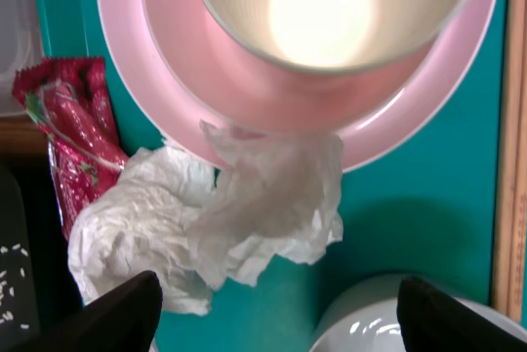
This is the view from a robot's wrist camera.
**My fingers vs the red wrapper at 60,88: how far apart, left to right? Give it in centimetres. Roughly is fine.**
11 cm to the left, more or less.

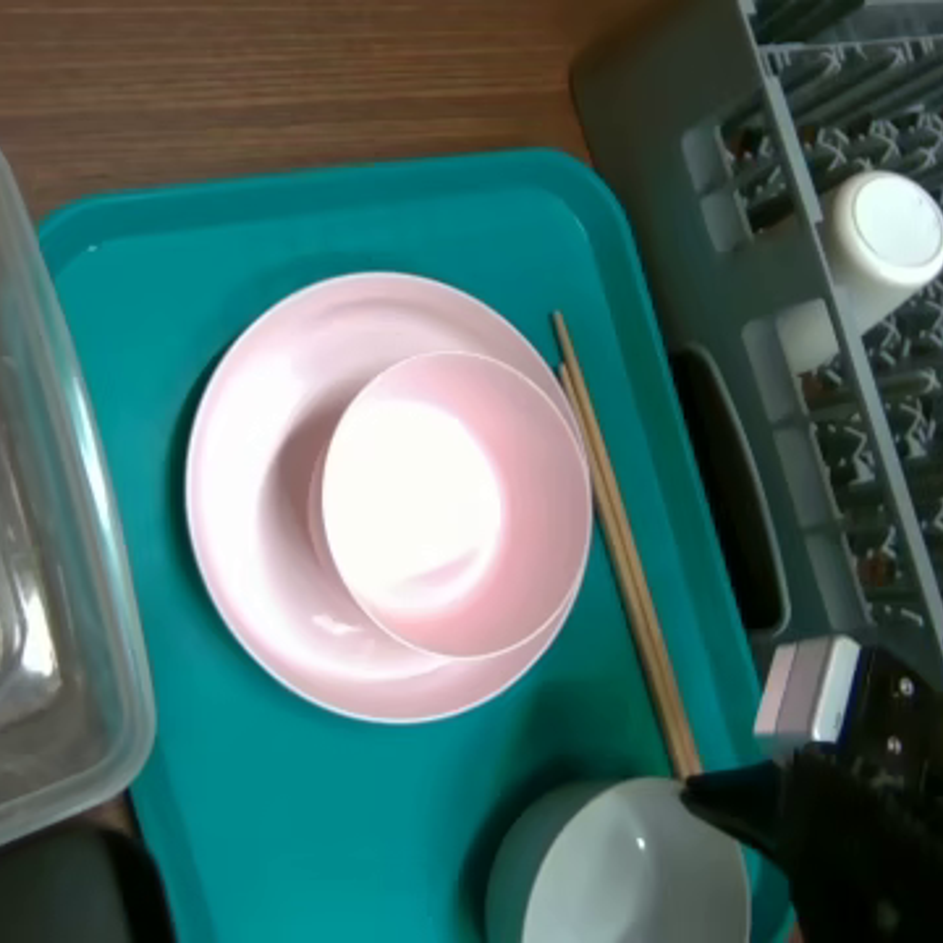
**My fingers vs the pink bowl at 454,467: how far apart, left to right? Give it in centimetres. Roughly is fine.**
3 cm to the right, more or less.

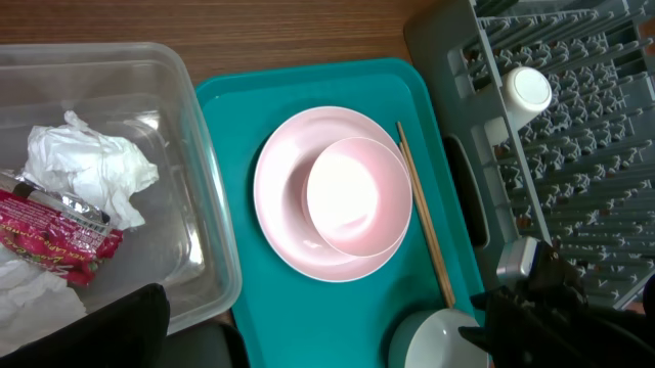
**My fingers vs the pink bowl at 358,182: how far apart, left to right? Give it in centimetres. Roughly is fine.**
3 cm to the right, more or less.

